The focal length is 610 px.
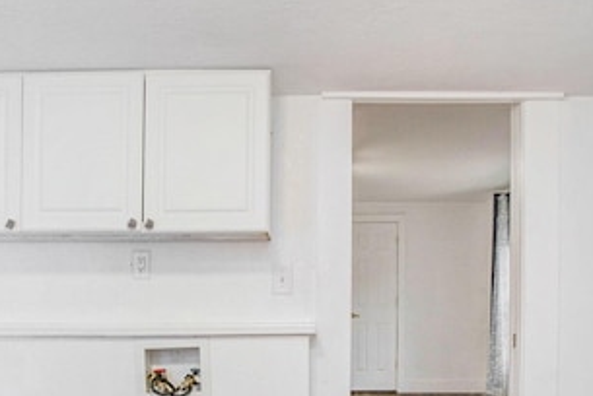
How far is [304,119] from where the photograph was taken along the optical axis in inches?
111

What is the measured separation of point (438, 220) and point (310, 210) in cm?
459

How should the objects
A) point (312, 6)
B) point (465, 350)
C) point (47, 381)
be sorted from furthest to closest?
point (465, 350) > point (47, 381) > point (312, 6)

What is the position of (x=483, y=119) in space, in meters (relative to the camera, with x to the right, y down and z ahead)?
(1.14, -0.46, 3.92)

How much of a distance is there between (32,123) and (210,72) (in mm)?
750

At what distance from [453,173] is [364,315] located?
84.3 inches

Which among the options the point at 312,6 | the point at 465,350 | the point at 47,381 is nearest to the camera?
the point at 312,6

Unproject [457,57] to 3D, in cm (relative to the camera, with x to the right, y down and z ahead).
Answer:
(59, -51, 240)

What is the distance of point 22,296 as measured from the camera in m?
2.69

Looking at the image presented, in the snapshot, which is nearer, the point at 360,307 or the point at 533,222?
the point at 533,222

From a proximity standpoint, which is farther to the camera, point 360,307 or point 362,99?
point 360,307

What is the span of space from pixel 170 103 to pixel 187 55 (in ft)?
0.70

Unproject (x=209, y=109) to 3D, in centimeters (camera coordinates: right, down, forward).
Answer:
(-35, -34, 248)

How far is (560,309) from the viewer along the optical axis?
2.74 metres

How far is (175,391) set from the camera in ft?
8.01

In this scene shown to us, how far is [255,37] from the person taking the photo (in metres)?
2.23

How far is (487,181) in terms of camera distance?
590 cm

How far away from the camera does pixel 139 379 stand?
246 cm

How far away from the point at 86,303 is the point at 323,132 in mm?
1315

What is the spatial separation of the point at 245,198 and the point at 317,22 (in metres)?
0.72

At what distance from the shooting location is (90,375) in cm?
246

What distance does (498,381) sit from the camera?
20.7 ft
